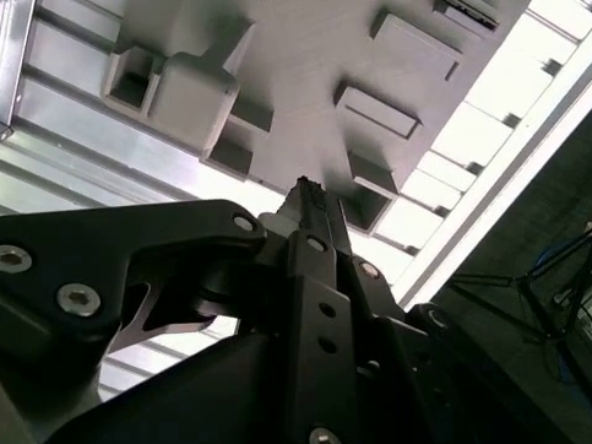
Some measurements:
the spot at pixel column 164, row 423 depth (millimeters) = 63
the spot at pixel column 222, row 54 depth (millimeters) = 216
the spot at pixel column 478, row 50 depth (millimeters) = 309
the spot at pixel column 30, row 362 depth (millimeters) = 69
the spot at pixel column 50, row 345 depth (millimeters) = 66
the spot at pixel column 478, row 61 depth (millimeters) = 313
